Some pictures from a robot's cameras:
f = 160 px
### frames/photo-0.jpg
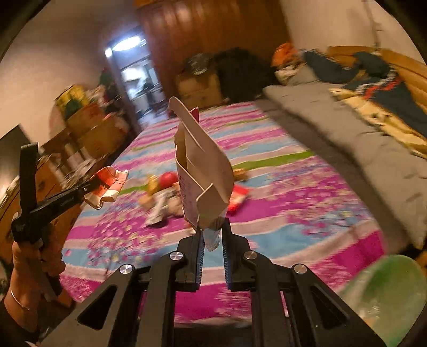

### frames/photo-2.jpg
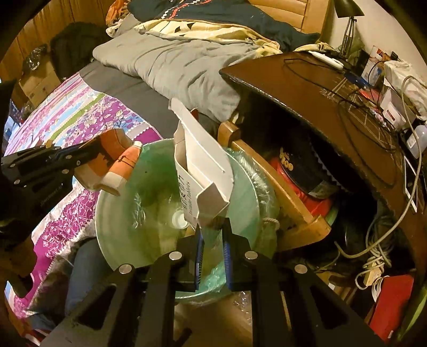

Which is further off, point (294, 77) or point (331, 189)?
Point (331, 189).

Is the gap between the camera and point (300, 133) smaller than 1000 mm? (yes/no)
Yes.

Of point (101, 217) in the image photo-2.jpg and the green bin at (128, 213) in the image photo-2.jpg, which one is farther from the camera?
The green bin at (128, 213) in the image photo-2.jpg.

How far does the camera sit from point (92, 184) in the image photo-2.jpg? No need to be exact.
~143 mm.

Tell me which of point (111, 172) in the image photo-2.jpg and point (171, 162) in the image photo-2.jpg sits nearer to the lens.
Point (111, 172) in the image photo-2.jpg.

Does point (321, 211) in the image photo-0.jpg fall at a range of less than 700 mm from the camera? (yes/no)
Yes.

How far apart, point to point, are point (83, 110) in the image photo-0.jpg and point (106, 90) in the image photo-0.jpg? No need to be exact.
~717 mm.

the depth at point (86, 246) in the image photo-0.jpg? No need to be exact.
~404 mm.

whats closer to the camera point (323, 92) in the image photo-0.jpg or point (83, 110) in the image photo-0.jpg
Point (323, 92) in the image photo-0.jpg.

